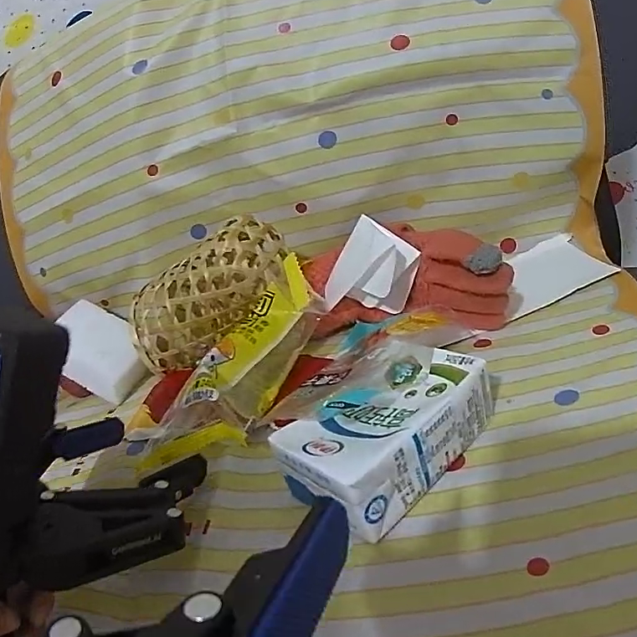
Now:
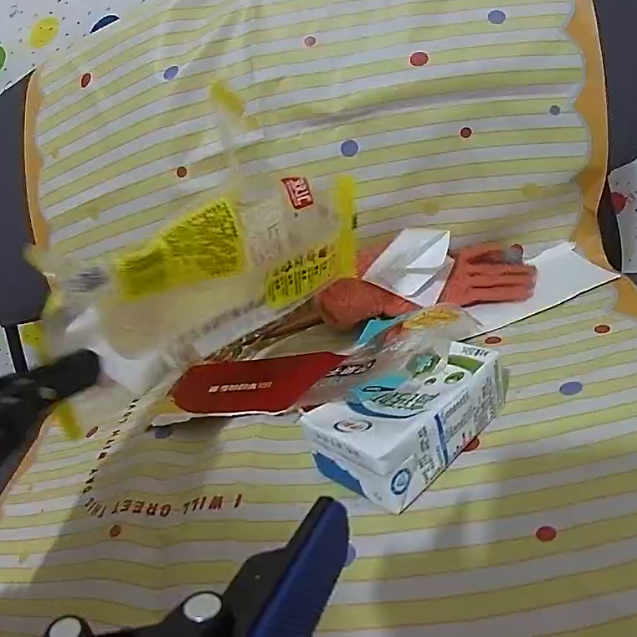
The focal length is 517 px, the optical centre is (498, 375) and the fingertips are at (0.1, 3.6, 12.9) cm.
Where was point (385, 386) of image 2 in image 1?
[361, 400]
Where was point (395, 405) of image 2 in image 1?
[371, 422]
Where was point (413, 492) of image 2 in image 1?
[391, 519]
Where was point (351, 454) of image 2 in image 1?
[321, 480]
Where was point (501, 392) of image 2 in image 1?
[490, 403]
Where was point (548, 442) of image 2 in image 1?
[542, 459]
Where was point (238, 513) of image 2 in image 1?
[209, 540]
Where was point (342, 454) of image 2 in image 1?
[312, 479]
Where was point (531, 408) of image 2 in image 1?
[523, 421]
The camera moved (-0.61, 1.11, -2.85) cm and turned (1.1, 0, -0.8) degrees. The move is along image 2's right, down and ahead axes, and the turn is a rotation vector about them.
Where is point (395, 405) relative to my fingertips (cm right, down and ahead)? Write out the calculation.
Same point in image 1: (371, 422)
Lens distortion: small
With the camera's turn undone = (371, 422) rotated by (-1.1, 0, 0.8) degrees = (370, 430)
Parallax in x = 370 - 395 = -25 px
Pixels from centre = 370 - 498 = -128 px
Depth = (focal length * move right - pixels from centre * move ahead) / parallax = (517 * (-0.61) - (-128) * (-2.85)) / (-25) = (-315.37 - 364.8) / (-25) = -680.17 / (-25) = 27.2 cm
Right of the camera = (x - centre x) * depth / focal length = (395 - 498) * 27.2 / 517 = -5.4 cm
Down from the camera = (y - centre y) * depth / focal length = (405 - 375) * 27.2 / 517 = 1.6 cm
Offset = (right, down, depth) - fingertips = (-5.4, 1.6, 27.2) - (0.1, 3.6, 12.9) = (-5.5, -2.0, 14.3) cm
Is that point where the fingertips would close? no
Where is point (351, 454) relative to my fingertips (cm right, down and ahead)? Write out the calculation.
Same point in image 1: (321, 480)
Lens distortion: too large to triangulate
Depth: about 24.6 cm
Right of the camera: about -7.2 cm
Down from the camera: about 3.9 cm
Offset = (right, down, depth) - fingertips = (-7.2, 3.9, 24.6) - (0.1, 3.6, 12.9) = (-7.3, 0.3, 11.7) cm
Is that point where the fingertips would close? no
